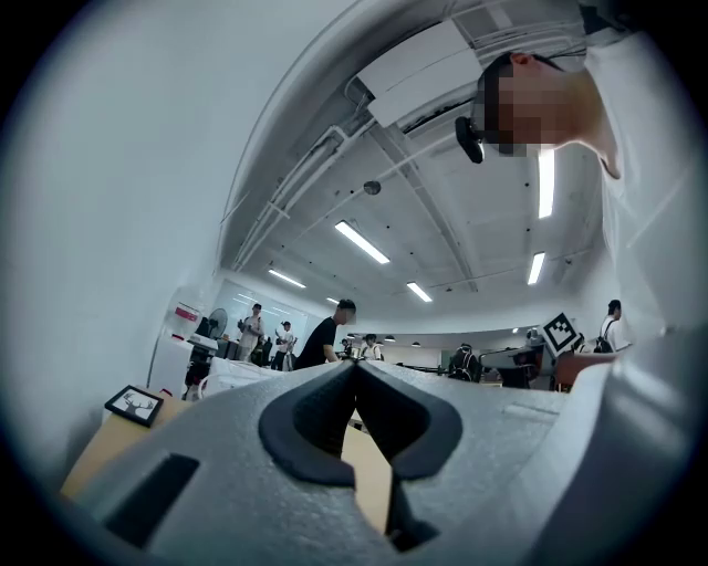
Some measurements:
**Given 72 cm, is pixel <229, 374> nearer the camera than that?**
Yes.

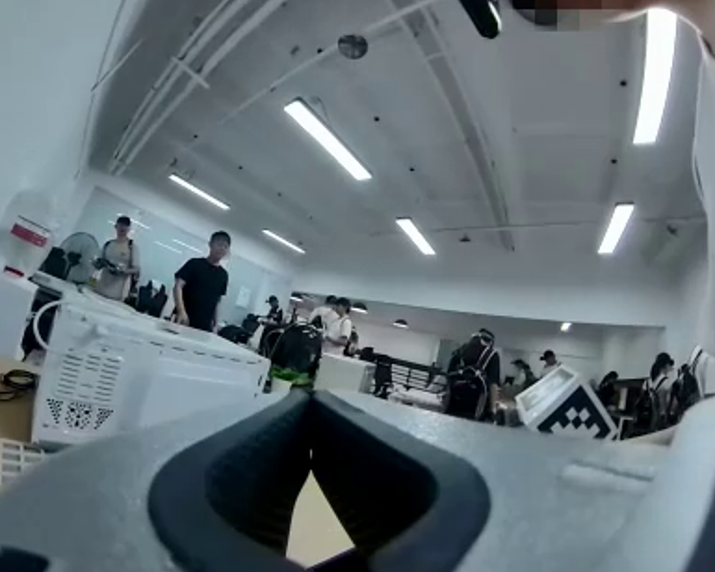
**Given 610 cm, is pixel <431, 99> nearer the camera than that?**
Yes.

